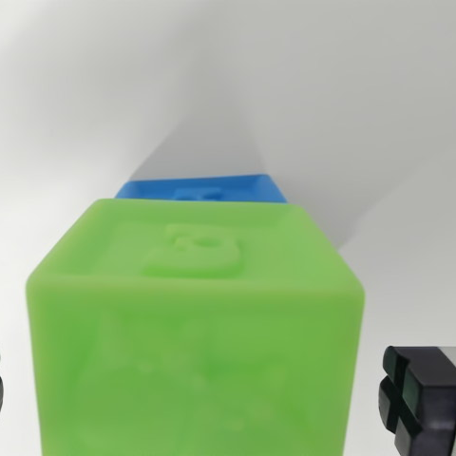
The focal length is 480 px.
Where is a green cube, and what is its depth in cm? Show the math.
Position in the image: (197, 325)
Opposite edges: (30, 327), (359, 327)
Apparent size = 359 - 30 = 329 px
Actual size ≈ 5.5 cm
Distance from the camera = focal length × actual size / apparent size = 480 × 5.5 / 329 = 8.0 cm
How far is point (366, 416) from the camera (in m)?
0.207
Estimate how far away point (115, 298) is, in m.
0.079
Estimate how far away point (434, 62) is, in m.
0.165
